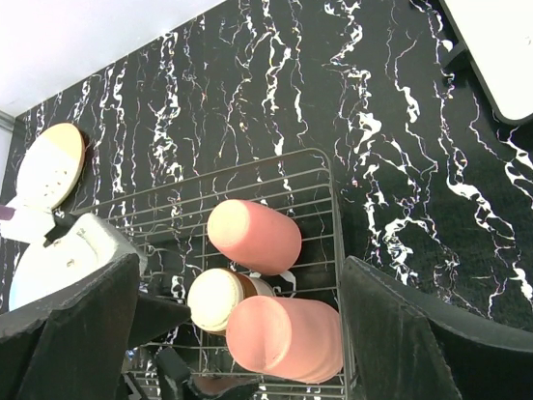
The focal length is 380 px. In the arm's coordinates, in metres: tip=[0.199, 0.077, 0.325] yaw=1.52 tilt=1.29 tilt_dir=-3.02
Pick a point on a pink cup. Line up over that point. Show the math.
Pink cup: at (254, 236)
Going straight down, the gripper lands at: (388, 326)
Offset right in the picture ≈ -0.094 m
Offset up in the picture ≈ 0.082 m
Picture right, in the arm's axes = (cos(yaw), sin(yaw)) = (cos(1.52), sin(1.52)) = (0.051, 0.999)
Picture up, in the arm's axes = (-sin(yaw), cos(yaw)) = (-0.999, 0.051)
Move = offset right * picture right + offset up * picture up = -0.094 * (0.051, 0.999) + 0.082 * (-0.999, 0.051) = (-0.087, -0.090) m
New position = tip + move = (0.199, 0.077) + (-0.087, -0.090) = (0.112, -0.013) m
Length of the move = sqrt((-0.087)^2 + (-0.090)^2) = 0.125 m
Lined up before the move (within 0.02 m)? 0.125 >= 0.02, so no
